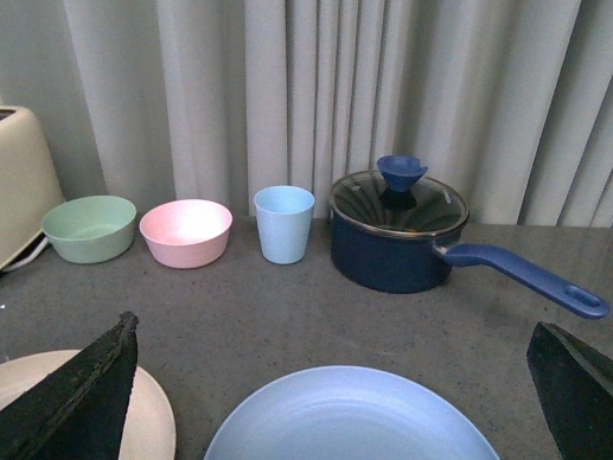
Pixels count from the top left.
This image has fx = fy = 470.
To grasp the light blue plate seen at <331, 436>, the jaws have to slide right.
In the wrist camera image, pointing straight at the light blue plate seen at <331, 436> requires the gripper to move down.
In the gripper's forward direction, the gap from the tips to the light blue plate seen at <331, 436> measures seven inches.
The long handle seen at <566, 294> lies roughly sixteen inches from the fingertips.
